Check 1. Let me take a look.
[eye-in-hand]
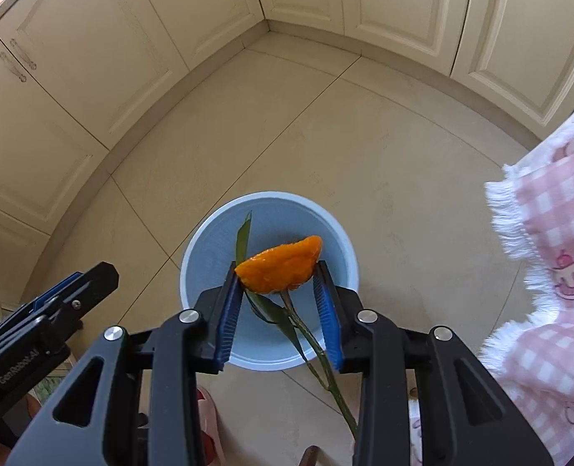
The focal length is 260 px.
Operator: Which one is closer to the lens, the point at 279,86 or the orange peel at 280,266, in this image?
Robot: The orange peel at 280,266
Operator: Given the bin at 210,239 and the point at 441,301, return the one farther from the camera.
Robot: The point at 441,301
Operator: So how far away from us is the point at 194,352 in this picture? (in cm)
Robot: 6.9 centimetres
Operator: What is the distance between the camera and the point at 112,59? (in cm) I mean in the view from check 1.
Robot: 52.1 centimetres
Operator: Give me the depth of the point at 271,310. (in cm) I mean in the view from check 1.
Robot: 13.0 centimetres
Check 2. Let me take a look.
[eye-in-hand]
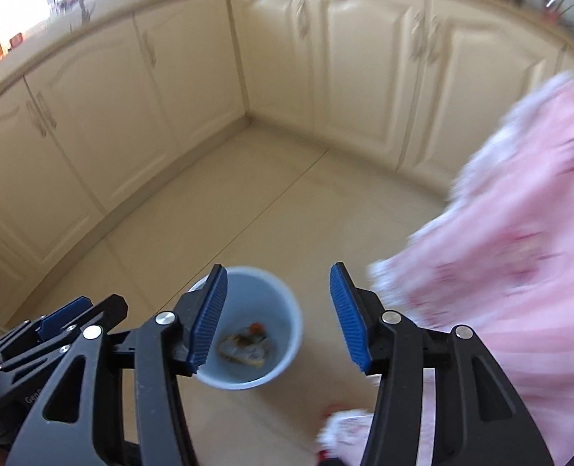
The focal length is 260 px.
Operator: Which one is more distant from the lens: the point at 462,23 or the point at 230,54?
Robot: The point at 230,54
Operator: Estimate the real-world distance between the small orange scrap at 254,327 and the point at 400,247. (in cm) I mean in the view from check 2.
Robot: 53.3 centimetres
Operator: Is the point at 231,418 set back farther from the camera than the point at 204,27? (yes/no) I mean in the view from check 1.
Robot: No
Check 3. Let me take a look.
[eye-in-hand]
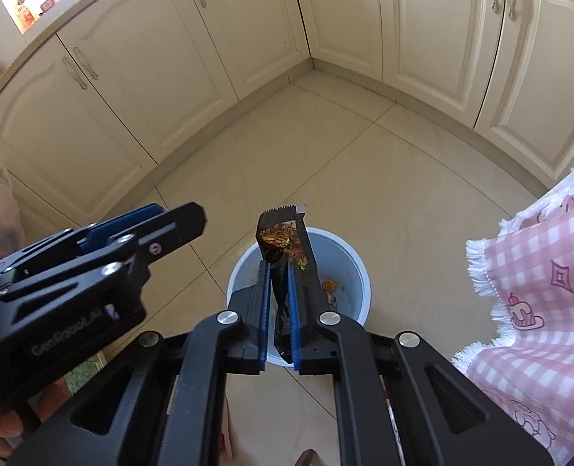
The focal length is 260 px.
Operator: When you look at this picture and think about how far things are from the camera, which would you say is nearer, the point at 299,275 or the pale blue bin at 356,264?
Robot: The point at 299,275
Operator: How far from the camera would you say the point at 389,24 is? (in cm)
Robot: 58.9 centimetres
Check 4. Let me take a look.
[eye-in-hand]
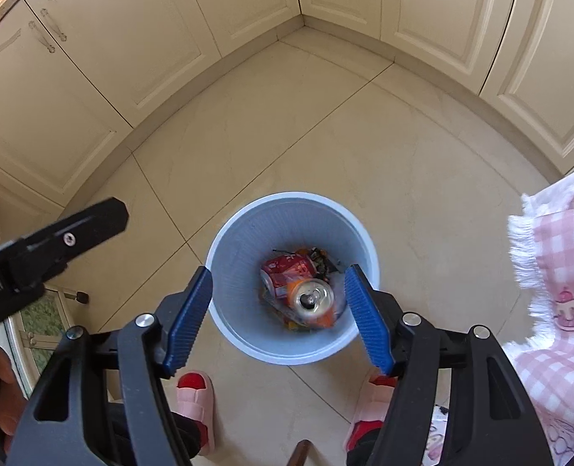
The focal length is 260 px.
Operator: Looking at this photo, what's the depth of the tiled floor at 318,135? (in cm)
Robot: 70.3 centimetres
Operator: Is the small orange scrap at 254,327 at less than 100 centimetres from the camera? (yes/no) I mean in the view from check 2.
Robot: Yes
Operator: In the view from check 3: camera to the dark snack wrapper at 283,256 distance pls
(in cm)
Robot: 12.6 centimetres
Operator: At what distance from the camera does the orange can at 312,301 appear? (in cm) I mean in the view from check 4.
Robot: 49.9 centimetres
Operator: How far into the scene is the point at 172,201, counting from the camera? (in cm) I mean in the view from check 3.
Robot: 91.6 centimetres
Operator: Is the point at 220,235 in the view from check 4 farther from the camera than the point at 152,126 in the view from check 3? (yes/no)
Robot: No
